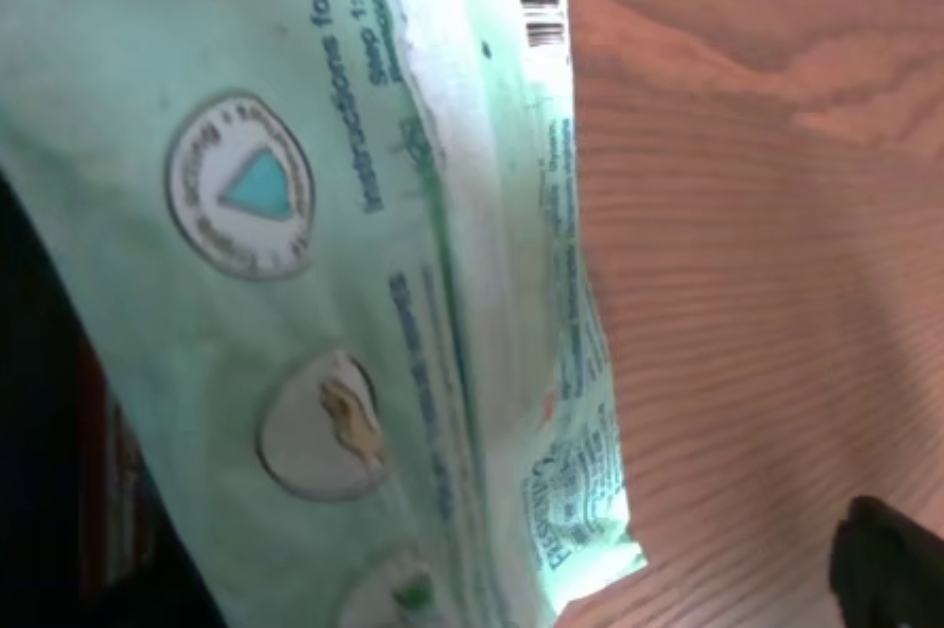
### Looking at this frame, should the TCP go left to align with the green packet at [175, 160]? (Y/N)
Y

